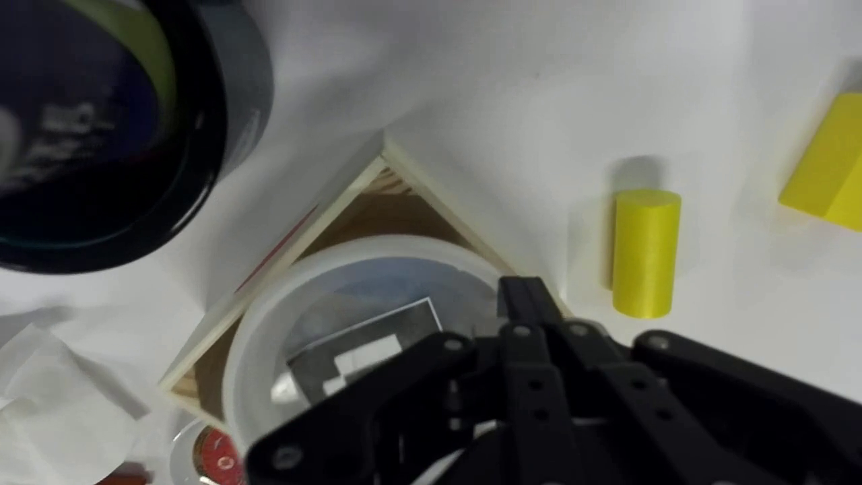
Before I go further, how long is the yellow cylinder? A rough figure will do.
About 7 centimetres.
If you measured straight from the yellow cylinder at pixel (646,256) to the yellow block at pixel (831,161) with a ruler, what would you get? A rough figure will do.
About 10 centimetres.
